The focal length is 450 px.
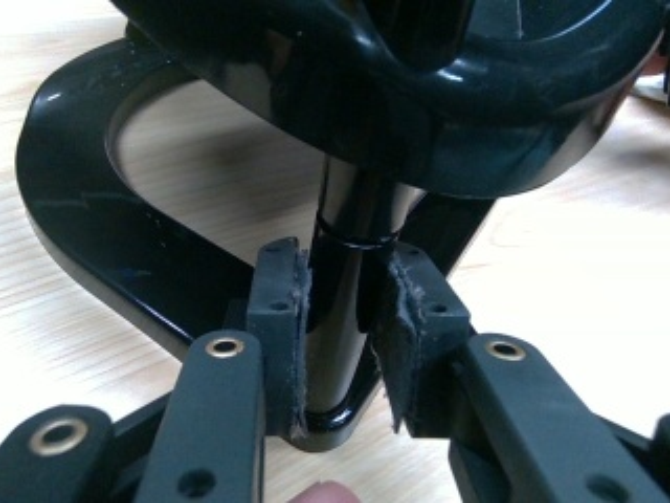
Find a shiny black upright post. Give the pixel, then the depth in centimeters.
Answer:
(348, 304), 9.3 centimeters

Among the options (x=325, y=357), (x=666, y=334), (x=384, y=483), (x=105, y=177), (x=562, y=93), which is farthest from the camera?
(x=666, y=334)

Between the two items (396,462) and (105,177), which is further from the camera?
(105,177)

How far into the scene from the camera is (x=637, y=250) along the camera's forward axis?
0.763ft

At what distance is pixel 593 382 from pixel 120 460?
0.538 ft

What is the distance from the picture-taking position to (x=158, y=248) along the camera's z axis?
0.141m

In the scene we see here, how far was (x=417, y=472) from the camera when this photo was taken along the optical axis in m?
0.133

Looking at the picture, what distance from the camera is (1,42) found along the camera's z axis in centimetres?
28.4

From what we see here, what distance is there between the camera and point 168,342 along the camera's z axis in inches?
4.68

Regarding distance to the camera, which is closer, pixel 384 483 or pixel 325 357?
pixel 325 357

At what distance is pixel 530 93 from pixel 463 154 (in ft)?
0.039

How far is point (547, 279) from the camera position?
0.671 ft

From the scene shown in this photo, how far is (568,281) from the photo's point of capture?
0.206 m

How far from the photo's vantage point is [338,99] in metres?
0.061

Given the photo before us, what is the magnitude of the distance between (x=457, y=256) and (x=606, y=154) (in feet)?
0.600

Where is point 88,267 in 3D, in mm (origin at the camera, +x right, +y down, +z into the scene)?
(-73, 5, 128)

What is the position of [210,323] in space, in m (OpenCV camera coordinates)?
(-0.033, 0.019, 0.116)

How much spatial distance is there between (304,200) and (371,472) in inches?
4.91
